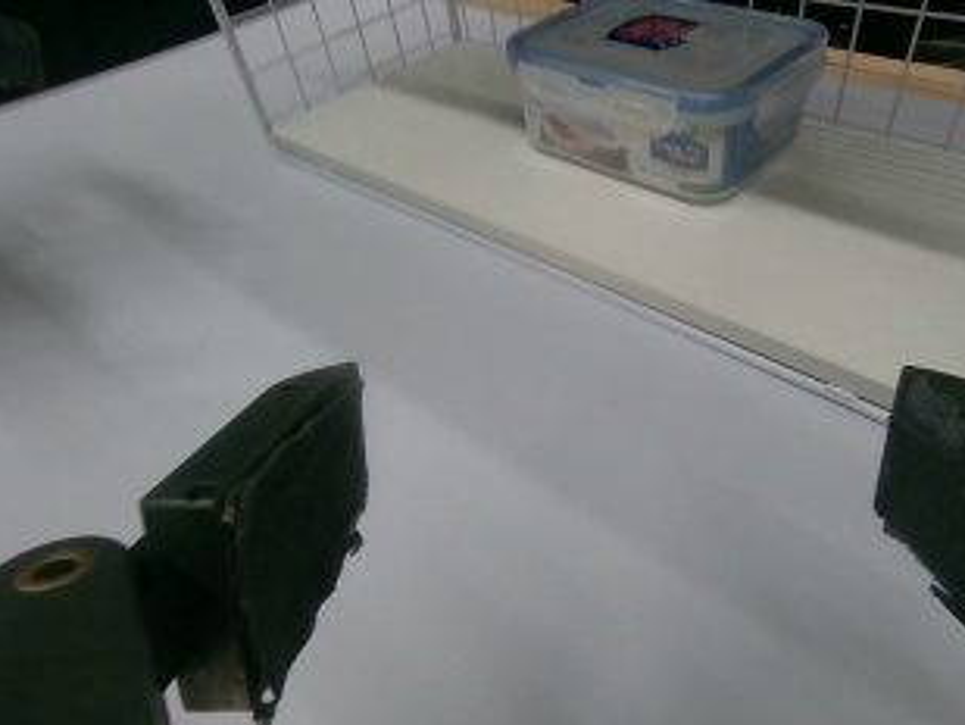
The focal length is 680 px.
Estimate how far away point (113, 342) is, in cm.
28.0
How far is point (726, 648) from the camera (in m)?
0.171
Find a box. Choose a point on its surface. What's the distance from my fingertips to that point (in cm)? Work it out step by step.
Where the fingertips would meet: pixel (607, 426), depth ≈ 11.2 cm
Box: pixel (669, 85), depth ≈ 25.6 cm
Ahead = object depth − fingertip depth = 25.6 − 11.2 = 14.4 cm
Right of the fingertips ≈ 3.5 cm
Down from the fingertips ≈ -11.8 cm
Distance = √(ahead² + right² + down²) = √(14.4² + 3.5² + (-11.8)²) = 18.9 cm
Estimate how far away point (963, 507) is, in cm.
7.9
